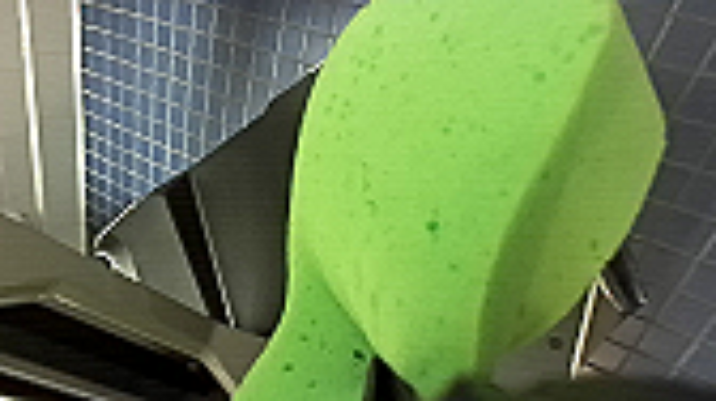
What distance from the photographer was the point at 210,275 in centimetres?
49.8

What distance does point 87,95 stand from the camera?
0.938m

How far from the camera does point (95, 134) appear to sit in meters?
0.963

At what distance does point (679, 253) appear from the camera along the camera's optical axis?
485 mm

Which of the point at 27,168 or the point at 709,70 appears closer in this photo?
the point at 709,70

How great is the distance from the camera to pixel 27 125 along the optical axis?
89.1 centimetres

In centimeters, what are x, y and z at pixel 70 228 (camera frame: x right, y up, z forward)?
(-79.9, -7.0, 106.5)

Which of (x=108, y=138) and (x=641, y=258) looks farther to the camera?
(x=108, y=138)

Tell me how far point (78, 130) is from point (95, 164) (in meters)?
0.099

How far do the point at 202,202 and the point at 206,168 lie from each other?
48mm

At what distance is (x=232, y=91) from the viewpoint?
72.9cm

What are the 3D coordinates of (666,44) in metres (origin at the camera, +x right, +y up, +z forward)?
(0.375, 0.187, 0.433)

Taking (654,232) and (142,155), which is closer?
(654,232)

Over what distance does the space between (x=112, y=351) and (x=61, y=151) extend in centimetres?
94.8

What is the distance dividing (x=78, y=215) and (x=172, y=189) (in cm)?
78.4

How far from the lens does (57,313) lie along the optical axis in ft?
0.786

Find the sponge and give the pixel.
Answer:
(458,181)

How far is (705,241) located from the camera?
1.540 feet
